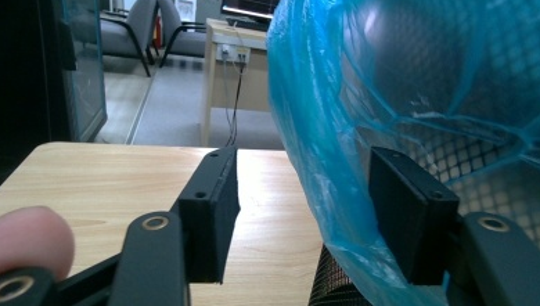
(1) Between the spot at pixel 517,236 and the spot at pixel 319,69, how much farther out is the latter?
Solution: 0.049 m.
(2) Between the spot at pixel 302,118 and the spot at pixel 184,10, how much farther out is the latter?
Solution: 3.951 m.
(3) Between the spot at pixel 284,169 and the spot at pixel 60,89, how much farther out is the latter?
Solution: 0.641 m.
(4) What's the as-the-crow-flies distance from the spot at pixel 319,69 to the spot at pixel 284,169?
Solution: 0.412 m.
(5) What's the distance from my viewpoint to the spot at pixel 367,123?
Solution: 0.134 m.
